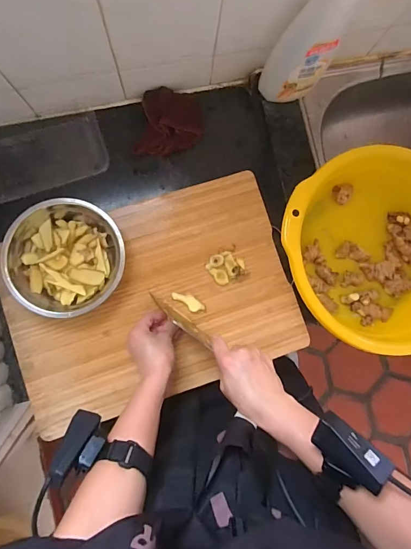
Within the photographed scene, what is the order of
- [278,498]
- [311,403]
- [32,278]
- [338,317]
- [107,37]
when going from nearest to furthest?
[278,498], [107,37], [32,278], [338,317], [311,403]

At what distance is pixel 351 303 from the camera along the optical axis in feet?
1.90

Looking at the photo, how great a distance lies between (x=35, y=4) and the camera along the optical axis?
1.278ft

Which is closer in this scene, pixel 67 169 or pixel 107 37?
pixel 107 37

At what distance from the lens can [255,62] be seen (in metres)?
0.55

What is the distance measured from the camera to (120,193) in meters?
0.59

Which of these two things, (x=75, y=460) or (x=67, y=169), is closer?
(x=75, y=460)

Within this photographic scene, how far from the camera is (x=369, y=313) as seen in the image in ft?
1.88

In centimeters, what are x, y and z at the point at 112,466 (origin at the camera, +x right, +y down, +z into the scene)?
(-9.6, 19.5, 38.2)

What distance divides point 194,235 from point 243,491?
0.36 meters

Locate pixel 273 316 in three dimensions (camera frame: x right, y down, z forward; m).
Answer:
(0.111, 0.068, 0.586)

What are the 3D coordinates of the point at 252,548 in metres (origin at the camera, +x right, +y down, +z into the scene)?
(0.032, 0.185, 0.255)

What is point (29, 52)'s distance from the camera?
1.490ft

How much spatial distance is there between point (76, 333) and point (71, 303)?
5.6cm

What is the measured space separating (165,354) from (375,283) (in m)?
0.37

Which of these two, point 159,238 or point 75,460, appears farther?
point 159,238

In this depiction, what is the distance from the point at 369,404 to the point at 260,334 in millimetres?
1034

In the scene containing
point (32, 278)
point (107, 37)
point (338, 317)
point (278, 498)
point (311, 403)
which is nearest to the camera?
point (278, 498)

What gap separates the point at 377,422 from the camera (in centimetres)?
136.6

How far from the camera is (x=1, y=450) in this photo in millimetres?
817

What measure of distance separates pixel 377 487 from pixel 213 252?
0.37 meters

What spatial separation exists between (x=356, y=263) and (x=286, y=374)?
11.20 inches

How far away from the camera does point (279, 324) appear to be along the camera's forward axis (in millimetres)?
584
